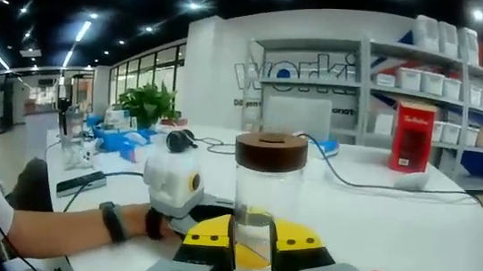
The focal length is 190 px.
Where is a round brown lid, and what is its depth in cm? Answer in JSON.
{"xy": [269, 153], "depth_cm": 16.9}
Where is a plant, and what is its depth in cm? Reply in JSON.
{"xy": [148, 104], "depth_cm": 78.3}
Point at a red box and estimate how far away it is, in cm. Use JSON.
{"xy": [415, 117], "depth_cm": 51.3}
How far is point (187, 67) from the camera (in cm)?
323.8
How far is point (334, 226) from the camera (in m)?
0.300
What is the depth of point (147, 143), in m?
0.579
